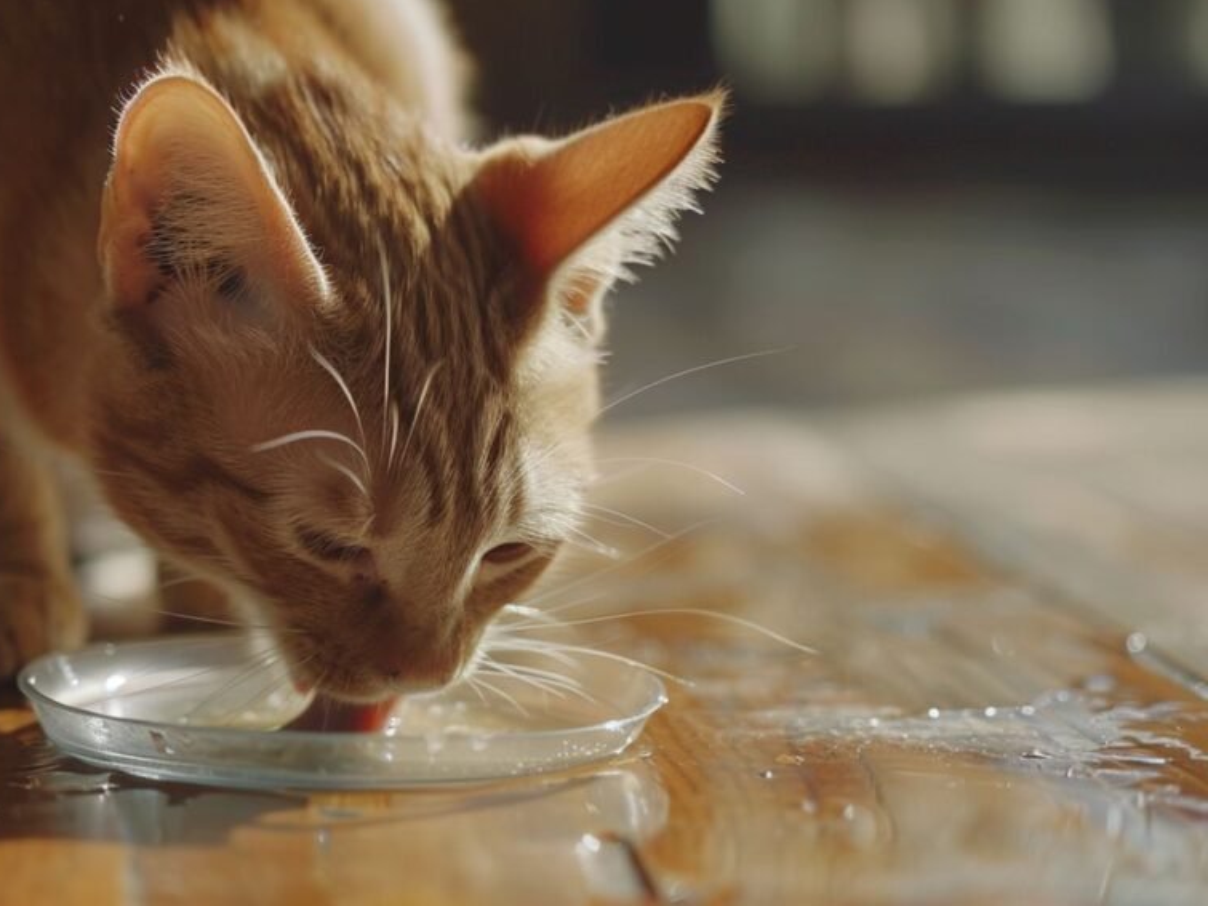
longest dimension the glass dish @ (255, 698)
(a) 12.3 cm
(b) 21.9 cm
(a)
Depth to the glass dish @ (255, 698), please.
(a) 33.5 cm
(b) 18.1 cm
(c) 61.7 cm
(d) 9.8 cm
(c)
